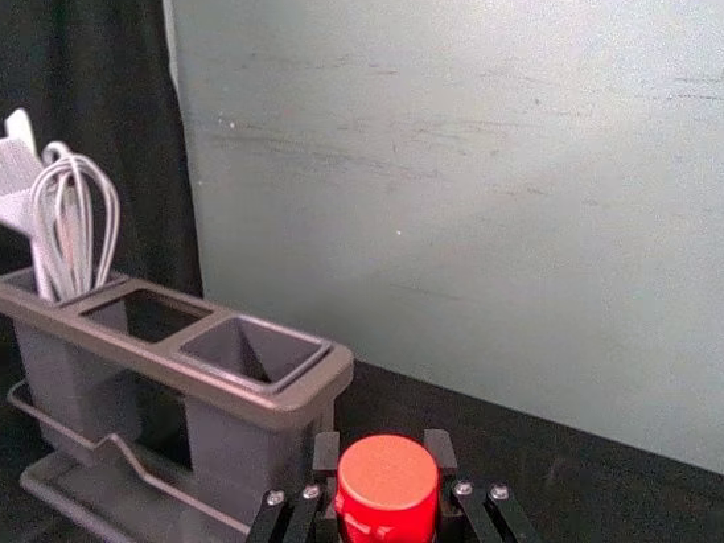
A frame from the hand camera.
Q1. What's the distance from my viewpoint to the spot at (172, 402)? Roughly is fine.
A1. 47 cm

Q2. What's the distance from my viewpoint to the spot at (485, 231)? Roughly is fine.
A2. 74 cm

Q3. What's the distance from my viewpoint to the spot at (624, 219)? Roughly is fine.
A3. 65 cm

Q4. What's the distance from my viewpoint to the spot at (457, 197)? Roughly is fine.
A4. 74 cm

Q5. What's the distance from my viewpoint to the spot at (722, 135)? Roughly is fine.
A5. 58 cm

Q6. What's the distance from my viewpoint to the spot at (337, 69)? Roughly is fine.
A6. 75 cm

Q7. What's the camera's distance to the spot at (185, 464)? Roughly is fine.
A7. 40 cm

